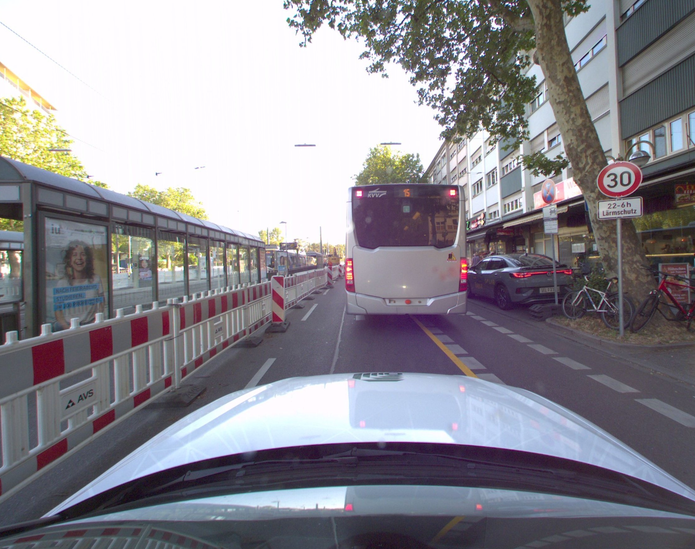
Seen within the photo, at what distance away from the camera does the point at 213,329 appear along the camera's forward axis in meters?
4.58

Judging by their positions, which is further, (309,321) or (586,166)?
(309,321)

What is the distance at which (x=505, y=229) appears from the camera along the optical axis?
19.2 metres

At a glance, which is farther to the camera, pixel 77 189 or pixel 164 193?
pixel 164 193

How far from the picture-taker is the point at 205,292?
436cm

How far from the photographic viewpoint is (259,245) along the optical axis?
52.7ft

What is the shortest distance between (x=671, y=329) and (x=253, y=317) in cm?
754

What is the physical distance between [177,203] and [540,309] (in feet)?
212

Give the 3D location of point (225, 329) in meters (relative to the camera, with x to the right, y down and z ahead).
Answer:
(-1.86, 0.83, 4.94)

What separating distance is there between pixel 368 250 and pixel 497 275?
483cm

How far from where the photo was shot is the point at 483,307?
9283mm

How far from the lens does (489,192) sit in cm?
2426

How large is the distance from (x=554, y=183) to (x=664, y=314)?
3.21m

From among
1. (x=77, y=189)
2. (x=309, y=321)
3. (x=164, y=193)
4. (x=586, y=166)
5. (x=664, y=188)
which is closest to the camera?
(x=586, y=166)

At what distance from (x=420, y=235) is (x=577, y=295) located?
370 centimetres

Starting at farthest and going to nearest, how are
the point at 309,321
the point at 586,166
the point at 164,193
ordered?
the point at 164,193
the point at 309,321
the point at 586,166

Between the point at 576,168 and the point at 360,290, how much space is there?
16.0ft

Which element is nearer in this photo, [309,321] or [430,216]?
[430,216]

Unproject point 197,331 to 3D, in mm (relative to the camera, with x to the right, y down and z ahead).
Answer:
(-1892, 705, 4112)

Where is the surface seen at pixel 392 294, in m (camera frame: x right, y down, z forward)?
(0.94, 0.40, 6.14)

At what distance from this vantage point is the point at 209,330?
14.7 feet

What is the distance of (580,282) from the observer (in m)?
6.20

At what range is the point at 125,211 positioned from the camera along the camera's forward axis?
255 inches
